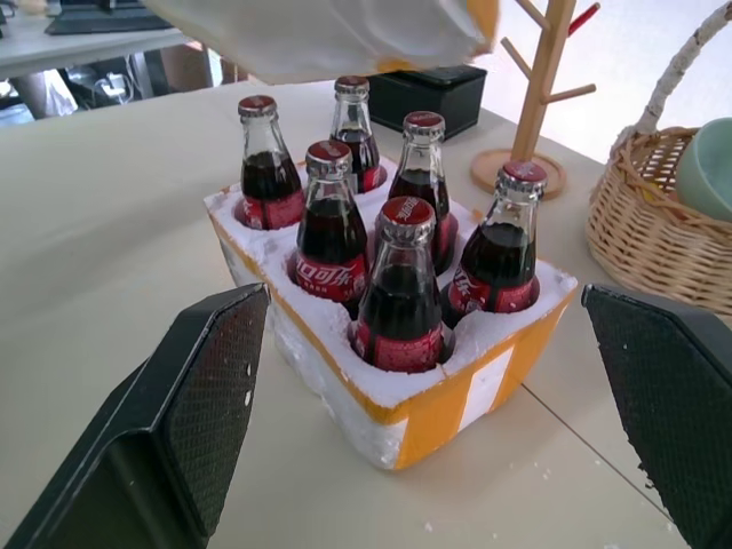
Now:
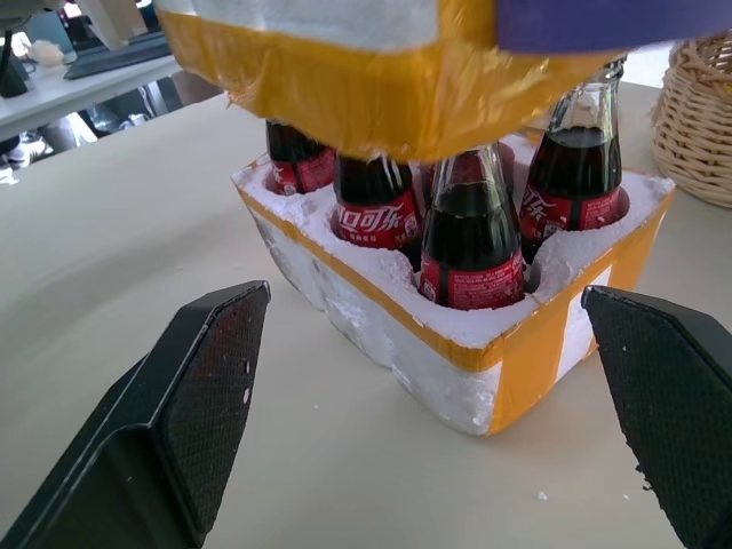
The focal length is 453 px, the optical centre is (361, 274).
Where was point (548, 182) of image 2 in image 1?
[475, 267]
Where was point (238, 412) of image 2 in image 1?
on the gripper
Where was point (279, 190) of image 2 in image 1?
[246, 221]
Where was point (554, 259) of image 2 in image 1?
[467, 334]
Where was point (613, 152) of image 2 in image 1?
[529, 254]
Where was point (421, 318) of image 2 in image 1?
[347, 373]
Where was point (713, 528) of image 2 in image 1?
on the gripper
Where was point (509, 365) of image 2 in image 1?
[414, 421]
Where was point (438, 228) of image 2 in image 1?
[373, 298]
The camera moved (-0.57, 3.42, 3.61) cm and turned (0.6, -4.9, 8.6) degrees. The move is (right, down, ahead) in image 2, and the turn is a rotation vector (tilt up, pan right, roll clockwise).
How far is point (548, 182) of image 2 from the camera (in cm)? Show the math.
In image 1: (475, 267)
Lens distortion: small
With the camera's turn undone = (475, 267) rotated by (-0.6, 4.9, -8.6) degrees = (515, 251)
Shift in y = 251 − 182 = 69 px
Pixels from centre = 251 − 274 = -23 px
Depth = (focal length × move down − pixels from centre × move ahead) ÷ shift = (453 × 3.42 − (-23) × 3.61) ÷ 69 = (1549.26 − (-83.03)) ÷ 69 = 1632.29 ÷ 69 = 23.7 cm
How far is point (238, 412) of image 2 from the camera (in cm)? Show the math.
In image 1: it moves with the camera, so can't triangulate
Depth ≈ 8.2 cm
